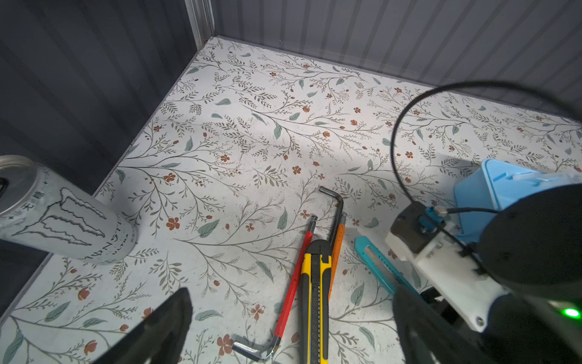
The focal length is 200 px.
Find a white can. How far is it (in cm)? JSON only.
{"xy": [53, 219], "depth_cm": 17.1}
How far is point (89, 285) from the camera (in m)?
0.251
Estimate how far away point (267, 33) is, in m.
0.552
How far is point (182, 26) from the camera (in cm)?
49.5
